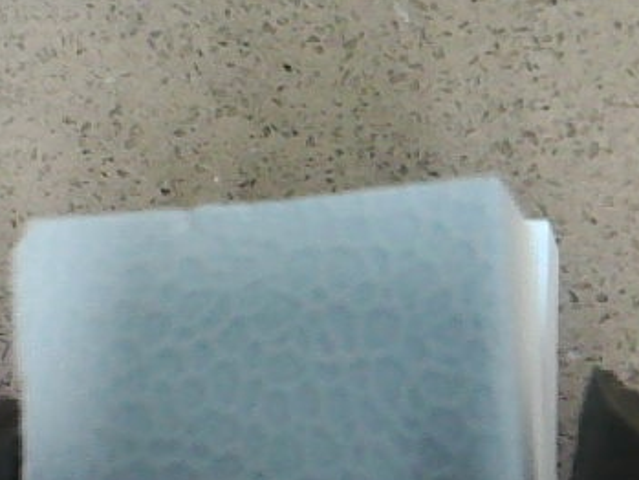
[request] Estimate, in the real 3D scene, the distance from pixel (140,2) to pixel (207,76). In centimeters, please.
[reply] It comes to 3.0 cm.
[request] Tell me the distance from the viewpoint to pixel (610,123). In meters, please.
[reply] 0.209 m from the camera.
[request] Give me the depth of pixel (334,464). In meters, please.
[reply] Somewhere near 0.092 m.
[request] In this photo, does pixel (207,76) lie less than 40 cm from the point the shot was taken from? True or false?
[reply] true
